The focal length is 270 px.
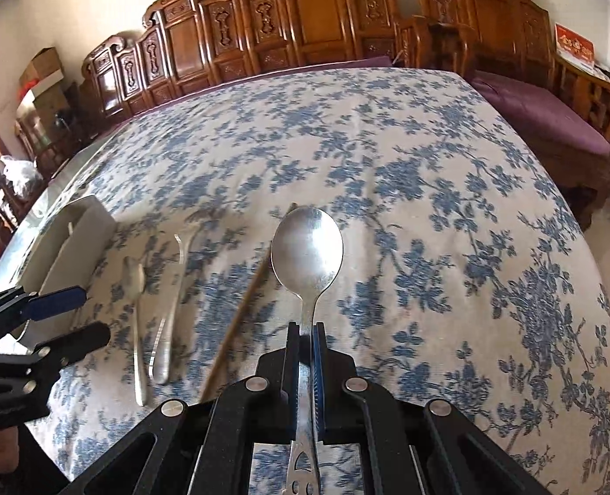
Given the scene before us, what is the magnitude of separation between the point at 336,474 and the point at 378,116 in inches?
15.31

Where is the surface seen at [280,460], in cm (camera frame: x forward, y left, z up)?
(11.5, 1.4, -11.8)

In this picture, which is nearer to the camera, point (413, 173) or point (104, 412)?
point (104, 412)

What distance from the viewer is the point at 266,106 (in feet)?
1.428

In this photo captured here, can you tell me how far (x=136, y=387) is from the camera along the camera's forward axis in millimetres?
156

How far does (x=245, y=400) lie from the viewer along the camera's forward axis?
6.5 cm

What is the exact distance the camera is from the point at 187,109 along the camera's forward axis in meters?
0.563

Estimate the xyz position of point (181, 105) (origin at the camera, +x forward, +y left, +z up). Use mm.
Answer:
(620, 340, 403)

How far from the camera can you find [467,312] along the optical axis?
0.150m

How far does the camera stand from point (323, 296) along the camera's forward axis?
18.0cm

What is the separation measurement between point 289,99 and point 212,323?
41.7cm

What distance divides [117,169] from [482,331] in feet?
1.999

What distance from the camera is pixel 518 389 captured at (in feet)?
0.355

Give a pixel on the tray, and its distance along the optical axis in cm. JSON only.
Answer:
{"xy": [84, 219], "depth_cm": 23.7}

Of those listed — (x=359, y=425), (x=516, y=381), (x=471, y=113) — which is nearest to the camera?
(x=359, y=425)

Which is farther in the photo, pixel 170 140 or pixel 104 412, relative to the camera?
pixel 170 140

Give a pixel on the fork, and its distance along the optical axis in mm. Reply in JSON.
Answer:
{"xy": [168, 327], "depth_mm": 185}

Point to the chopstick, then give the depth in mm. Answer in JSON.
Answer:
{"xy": [238, 314], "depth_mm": 182}

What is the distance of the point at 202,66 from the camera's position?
110.9cm

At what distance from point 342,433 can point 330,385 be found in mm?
17
